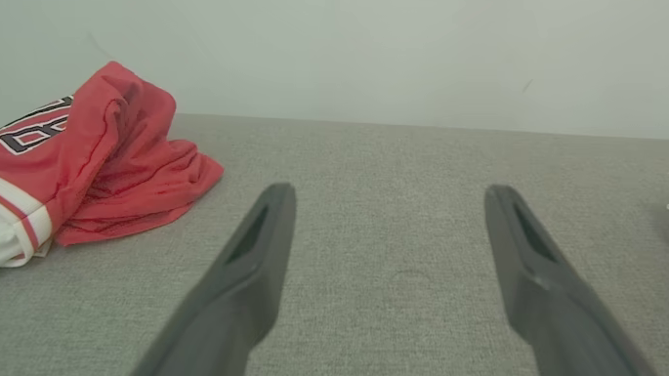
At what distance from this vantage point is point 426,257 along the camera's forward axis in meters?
0.29

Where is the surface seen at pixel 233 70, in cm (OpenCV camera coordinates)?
(-13.4, -15.9, 64.5)

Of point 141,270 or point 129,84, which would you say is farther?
point 129,84

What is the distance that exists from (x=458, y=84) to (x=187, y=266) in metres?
0.48

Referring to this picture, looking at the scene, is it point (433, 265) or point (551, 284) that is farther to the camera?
point (433, 265)

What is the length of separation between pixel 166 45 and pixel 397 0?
0.31m

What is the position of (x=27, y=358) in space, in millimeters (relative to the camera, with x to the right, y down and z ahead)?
(-147, 82, 232)

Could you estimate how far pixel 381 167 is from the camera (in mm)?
386

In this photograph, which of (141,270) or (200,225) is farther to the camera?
(200,225)

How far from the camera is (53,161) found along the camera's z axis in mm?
311

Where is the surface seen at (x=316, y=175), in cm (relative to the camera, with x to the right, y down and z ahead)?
(-1.3, -1.0, 37.2)

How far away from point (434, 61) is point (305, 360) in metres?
0.50

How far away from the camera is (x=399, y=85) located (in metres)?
0.65

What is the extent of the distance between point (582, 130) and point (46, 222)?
26.33 inches

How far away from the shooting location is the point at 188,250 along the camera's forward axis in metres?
0.29

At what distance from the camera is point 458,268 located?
11.00 inches

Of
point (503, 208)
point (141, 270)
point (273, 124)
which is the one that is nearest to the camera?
point (503, 208)

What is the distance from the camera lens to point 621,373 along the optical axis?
0.203 feet

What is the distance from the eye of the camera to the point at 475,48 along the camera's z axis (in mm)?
618

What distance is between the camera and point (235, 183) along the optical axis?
36.1 cm

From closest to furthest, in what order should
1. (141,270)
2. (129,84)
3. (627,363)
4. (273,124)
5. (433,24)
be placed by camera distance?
(627,363) → (141,270) → (129,84) → (273,124) → (433,24)

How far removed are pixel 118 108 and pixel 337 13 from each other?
15.33 inches

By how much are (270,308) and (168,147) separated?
10.51 inches
